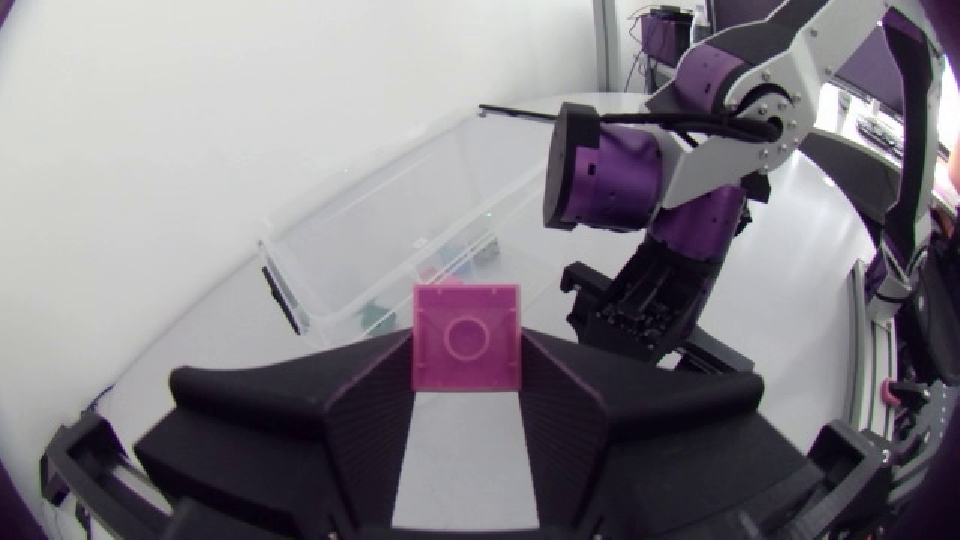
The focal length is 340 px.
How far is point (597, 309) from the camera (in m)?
0.177
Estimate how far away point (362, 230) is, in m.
0.355
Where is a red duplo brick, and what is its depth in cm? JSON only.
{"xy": [468, 338], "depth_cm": 9.6}
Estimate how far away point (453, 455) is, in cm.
25.9
